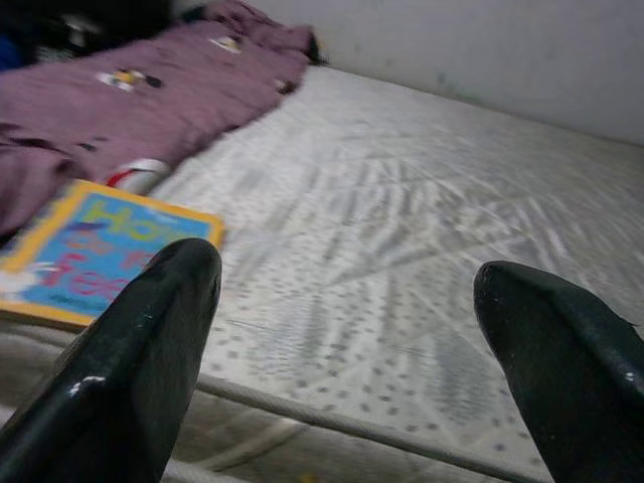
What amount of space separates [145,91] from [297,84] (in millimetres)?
420

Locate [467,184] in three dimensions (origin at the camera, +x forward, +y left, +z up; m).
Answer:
(0.745, -0.260, 0.099)

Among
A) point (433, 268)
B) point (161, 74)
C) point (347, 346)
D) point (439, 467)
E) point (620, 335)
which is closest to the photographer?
point (620, 335)

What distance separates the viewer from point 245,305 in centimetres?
37.8

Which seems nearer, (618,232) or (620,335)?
(620,335)

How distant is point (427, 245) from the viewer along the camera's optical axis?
1.746ft

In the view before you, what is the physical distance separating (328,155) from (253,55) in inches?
22.30

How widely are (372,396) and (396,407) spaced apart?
20 millimetres

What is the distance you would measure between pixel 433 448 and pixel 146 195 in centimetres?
41.5

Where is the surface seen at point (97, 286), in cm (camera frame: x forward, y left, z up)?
(33.9, 18.9, -4.0)

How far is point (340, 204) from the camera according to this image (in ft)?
1.90

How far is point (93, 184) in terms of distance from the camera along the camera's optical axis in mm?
438

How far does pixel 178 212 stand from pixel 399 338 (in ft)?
0.89

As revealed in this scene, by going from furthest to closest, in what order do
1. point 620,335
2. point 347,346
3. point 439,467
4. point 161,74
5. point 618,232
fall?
point 161,74 → point 618,232 → point 347,346 → point 439,467 → point 620,335

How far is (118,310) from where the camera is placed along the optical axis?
6.6 cm

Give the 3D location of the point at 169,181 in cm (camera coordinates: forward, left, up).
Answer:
(54.3, 20.6, 7.6)

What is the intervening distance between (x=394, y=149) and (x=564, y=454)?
0.79m

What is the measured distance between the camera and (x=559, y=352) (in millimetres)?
69

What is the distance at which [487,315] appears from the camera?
3.81 inches

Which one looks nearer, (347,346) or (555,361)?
(555,361)

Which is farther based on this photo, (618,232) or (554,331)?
(618,232)

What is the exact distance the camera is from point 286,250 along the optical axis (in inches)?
18.28

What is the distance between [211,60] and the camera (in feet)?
3.30
